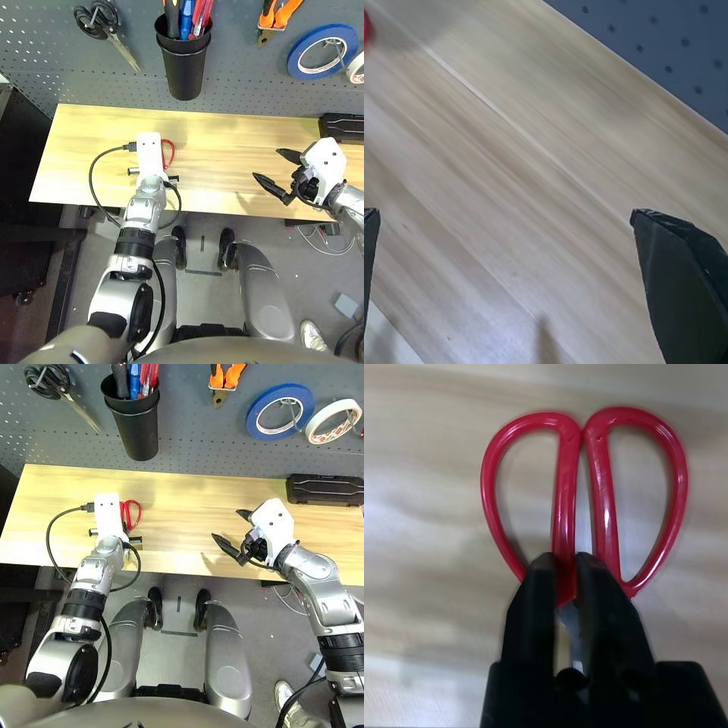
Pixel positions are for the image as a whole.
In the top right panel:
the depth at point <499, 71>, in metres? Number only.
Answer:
0.300
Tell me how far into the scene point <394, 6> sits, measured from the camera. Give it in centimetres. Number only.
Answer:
31.8
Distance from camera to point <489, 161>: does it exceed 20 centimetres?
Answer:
Yes
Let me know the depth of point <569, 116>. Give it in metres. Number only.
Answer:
0.289
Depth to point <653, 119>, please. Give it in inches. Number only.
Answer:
11.7
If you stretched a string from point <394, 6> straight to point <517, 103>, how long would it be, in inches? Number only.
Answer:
5.0
